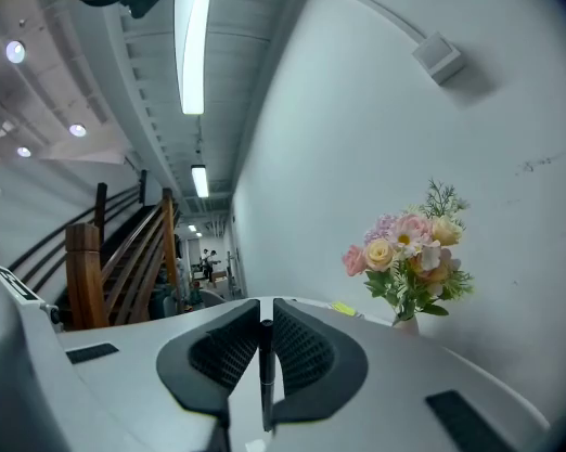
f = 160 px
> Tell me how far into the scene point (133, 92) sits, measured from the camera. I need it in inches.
33.9 inches
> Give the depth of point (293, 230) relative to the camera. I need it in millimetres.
985 millimetres
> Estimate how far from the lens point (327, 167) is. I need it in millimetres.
632 millimetres
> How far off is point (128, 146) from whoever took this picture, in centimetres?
267.4 centimetres
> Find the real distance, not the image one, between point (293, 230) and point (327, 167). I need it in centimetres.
45.4 centimetres
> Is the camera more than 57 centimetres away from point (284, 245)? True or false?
true
